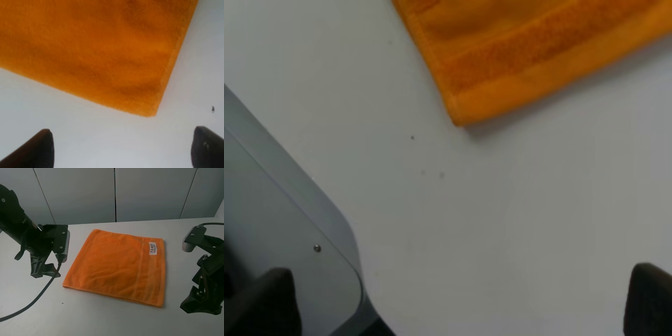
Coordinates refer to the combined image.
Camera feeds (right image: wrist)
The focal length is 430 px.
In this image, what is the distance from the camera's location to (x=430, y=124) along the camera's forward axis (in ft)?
0.810

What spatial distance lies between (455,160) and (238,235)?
0.909 feet

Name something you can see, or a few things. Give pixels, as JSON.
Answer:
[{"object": "grey panel", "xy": [274, 223]}]

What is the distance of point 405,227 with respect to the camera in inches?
10.35

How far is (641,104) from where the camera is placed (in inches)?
8.73

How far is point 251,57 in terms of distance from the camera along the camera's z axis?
0.852 feet

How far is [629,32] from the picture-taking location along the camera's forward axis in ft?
0.707

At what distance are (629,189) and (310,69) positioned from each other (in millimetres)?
193

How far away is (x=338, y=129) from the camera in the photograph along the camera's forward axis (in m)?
0.258

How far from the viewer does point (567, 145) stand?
232 millimetres

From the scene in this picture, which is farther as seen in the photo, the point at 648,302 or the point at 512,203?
the point at 512,203

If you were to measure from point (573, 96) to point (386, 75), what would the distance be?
105mm

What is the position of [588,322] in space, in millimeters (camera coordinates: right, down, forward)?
(81, 90, 253)

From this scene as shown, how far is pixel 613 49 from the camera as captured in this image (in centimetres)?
21.8

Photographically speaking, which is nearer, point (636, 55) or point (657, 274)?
point (657, 274)

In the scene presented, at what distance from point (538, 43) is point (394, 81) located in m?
0.083

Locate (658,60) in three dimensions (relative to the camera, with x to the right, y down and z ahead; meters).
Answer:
(0.105, -0.055, 0.217)
